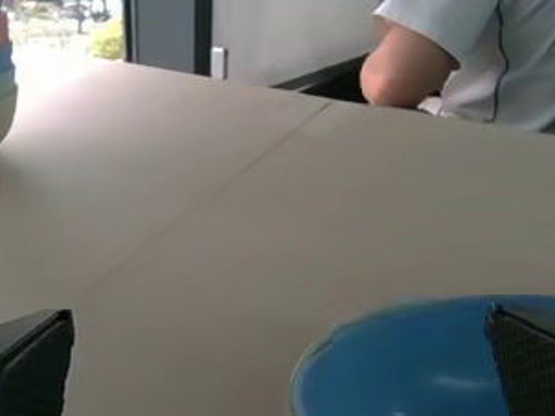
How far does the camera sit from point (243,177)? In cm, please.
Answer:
54.3 cm
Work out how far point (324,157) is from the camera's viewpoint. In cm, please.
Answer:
59.0 cm
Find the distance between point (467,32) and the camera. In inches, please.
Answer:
37.6 in
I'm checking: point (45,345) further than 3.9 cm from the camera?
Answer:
yes
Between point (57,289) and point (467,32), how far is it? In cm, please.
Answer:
71.9 cm
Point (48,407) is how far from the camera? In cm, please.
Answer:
8.5 cm
